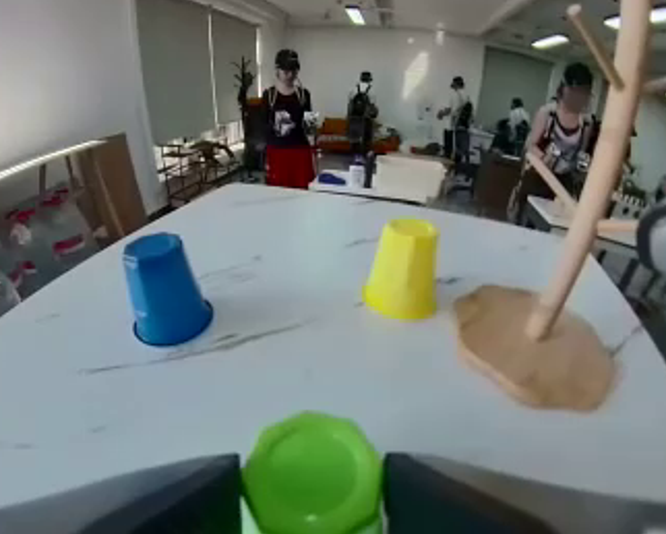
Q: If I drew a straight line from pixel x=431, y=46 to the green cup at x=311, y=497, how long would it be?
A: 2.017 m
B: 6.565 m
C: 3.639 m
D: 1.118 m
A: B
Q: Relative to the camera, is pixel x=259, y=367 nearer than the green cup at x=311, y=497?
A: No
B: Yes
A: A
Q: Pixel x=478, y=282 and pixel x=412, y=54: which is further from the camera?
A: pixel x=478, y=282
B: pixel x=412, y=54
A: B
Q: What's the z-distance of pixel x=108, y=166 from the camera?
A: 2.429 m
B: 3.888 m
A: A
